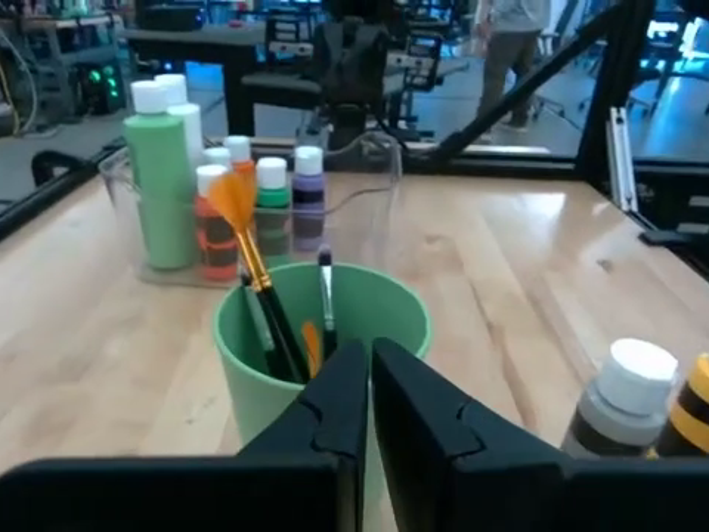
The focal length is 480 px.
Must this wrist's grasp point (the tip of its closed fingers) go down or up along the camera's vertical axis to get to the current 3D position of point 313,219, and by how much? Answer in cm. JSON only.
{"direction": "up", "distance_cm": 5.9}

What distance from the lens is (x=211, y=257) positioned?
0.42 metres

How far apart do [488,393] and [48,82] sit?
196.33 inches

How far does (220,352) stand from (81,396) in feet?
0.66

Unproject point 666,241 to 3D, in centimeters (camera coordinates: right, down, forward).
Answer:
(34.5, -2.7, 55.3)

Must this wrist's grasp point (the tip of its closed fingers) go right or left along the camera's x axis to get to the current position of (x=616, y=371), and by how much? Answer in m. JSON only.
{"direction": "right", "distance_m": 0.113}

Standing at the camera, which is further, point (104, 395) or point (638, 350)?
point (104, 395)

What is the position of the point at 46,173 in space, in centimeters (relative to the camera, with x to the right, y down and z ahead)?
(-44.2, -13.2, 65.3)

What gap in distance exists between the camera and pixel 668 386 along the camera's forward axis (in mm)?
211

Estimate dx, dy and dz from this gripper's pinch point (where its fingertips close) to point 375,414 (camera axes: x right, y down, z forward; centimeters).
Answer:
(0.2, 1.0, -1.1)

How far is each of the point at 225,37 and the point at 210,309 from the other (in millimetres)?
996

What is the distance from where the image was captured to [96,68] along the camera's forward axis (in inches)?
171.17

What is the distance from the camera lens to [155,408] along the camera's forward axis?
304 millimetres

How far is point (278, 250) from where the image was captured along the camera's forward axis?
1.379ft

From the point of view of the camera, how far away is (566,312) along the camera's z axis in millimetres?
429

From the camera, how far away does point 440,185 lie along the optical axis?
0.70m

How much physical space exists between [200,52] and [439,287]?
99.2 centimetres

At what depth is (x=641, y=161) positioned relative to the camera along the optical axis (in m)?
0.75

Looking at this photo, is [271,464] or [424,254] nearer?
[271,464]

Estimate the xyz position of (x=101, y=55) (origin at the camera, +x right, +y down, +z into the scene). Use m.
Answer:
(-2.419, -2.008, 4.390)

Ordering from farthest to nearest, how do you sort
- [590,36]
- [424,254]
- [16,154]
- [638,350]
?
[16,154] > [590,36] > [424,254] > [638,350]

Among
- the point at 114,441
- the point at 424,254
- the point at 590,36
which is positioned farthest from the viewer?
the point at 590,36

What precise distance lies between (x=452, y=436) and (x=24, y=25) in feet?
16.67

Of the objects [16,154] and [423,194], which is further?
[16,154]

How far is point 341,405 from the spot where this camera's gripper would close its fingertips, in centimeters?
3.8

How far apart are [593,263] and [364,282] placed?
374 mm

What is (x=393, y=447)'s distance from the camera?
0.283 ft
